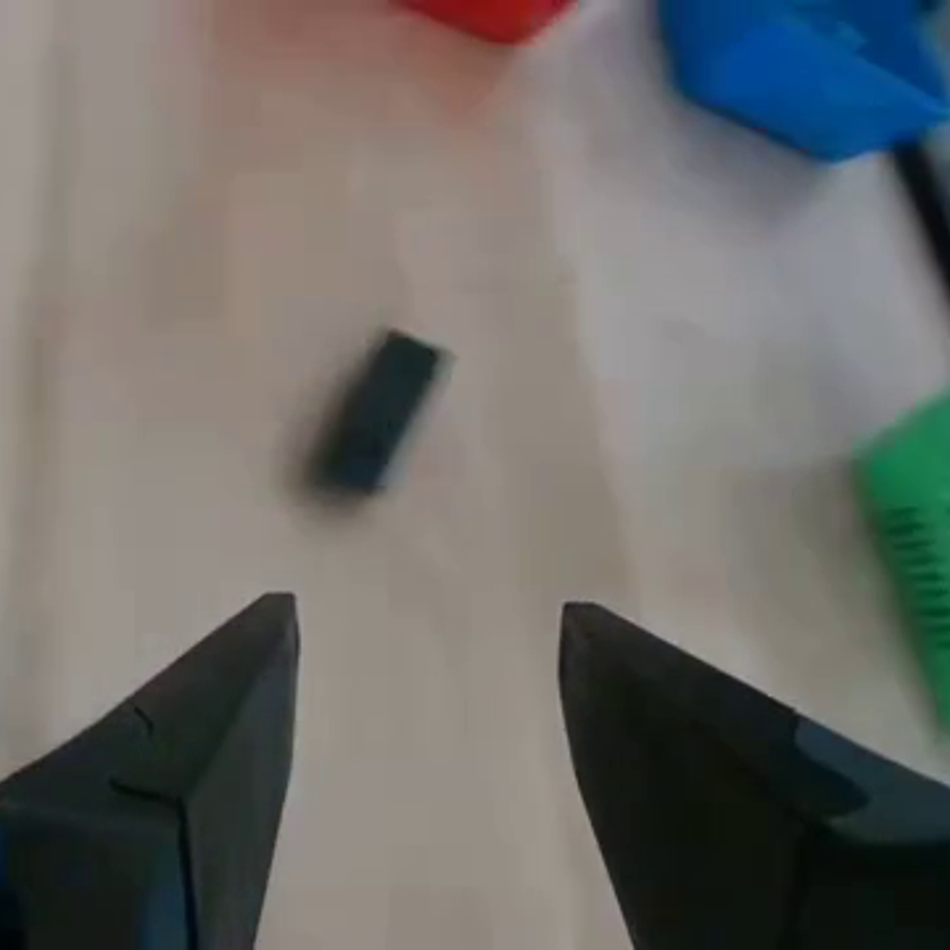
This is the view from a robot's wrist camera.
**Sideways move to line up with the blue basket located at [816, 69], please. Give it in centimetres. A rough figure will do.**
22 centimetres right

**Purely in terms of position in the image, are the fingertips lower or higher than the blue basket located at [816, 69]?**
lower

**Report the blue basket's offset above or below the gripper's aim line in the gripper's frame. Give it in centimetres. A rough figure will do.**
10 centimetres up

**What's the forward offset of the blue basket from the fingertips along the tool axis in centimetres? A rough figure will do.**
about 36 centimetres

